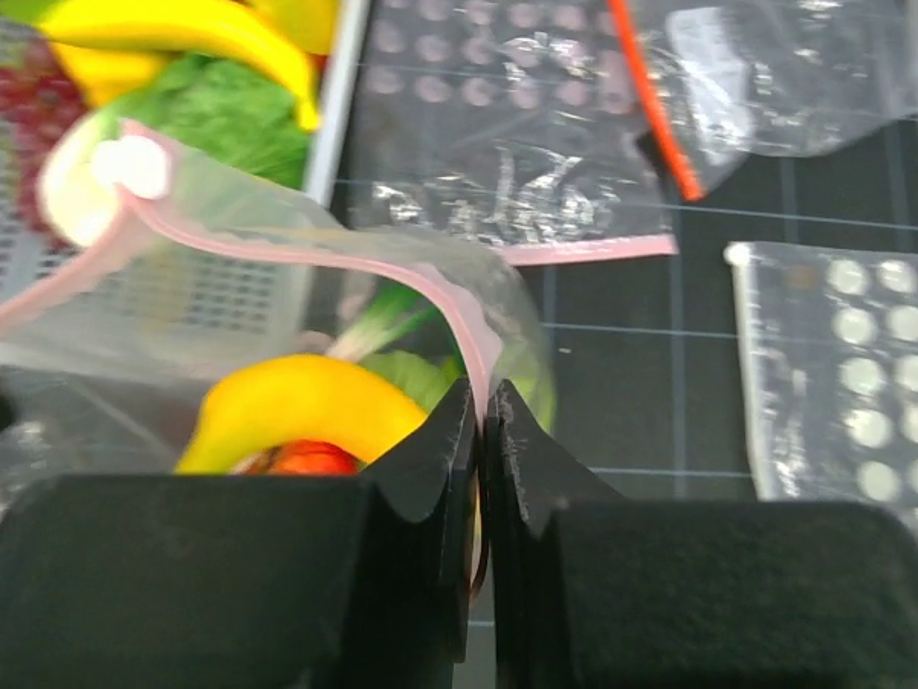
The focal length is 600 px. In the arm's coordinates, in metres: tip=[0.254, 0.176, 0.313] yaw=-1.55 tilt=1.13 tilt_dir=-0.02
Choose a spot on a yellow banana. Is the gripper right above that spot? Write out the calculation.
Yellow banana: pixel (110, 17)
Where the gripper would land: (454, 449)
Gap right in the image: about -0.215 m
Gap up in the image: about 0.246 m
Image right, in the arm's axes = (cos(yaw), sin(yaw)) = (cos(-1.55), sin(-1.55)) = (0.021, -1.000)
Image up, in the arm's axes = (-sin(yaw), cos(yaw)) = (1.000, 0.021)
Move = gap right * image right + gap up * image up = -0.215 * (0.021, -1.000) + 0.246 * (1.000, 0.021) = (0.241, 0.220) m
New position = tip + move = (0.254, 0.176) + (0.241, 0.220) = (0.495, 0.396) m
Length of the move = sqrt(0.241^2 + 0.220^2) = 0.326 m
Lined up (within 0.02 m)? 0.326 >= 0.02, so no
